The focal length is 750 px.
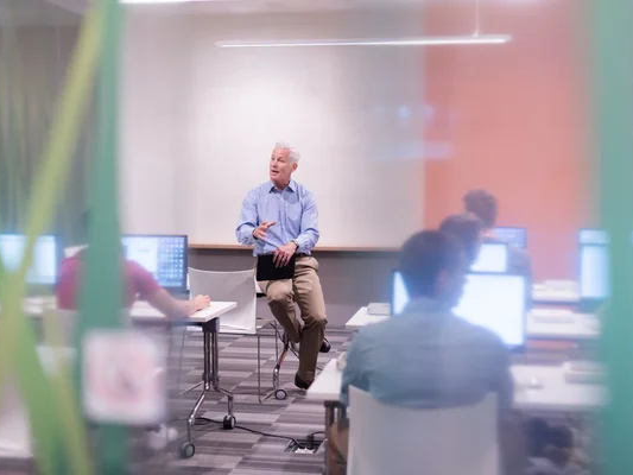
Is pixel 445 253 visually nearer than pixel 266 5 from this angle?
Yes

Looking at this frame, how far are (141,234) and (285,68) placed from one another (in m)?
3.87

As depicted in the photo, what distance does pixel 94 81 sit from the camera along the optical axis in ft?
6.40

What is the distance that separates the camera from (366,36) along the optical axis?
2.09 meters

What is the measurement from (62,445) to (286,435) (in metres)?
2.27

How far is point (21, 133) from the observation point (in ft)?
6.74

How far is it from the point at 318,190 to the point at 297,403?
1.97 metres

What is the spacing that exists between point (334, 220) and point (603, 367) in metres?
3.66

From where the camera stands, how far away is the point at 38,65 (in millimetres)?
2042

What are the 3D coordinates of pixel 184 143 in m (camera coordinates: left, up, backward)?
(0.37, 0.27, -2.10)

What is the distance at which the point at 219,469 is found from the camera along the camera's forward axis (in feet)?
11.8

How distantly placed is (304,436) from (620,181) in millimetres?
2905

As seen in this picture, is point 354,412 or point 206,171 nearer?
point 354,412

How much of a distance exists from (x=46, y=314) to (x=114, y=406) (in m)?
0.32

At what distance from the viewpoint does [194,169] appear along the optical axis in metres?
2.17

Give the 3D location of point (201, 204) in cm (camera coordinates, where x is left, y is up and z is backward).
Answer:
(105, 30, -679)

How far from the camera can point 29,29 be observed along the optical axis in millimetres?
2053

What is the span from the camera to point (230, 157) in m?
6.72

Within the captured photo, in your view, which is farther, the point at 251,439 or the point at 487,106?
the point at 251,439

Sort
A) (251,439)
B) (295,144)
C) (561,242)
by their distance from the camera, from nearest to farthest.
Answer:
(561,242), (251,439), (295,144)

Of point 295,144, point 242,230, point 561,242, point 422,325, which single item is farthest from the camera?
point 295,144

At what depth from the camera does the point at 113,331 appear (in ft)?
6.41

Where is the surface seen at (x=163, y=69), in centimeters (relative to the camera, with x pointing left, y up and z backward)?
(42, 46, -203)
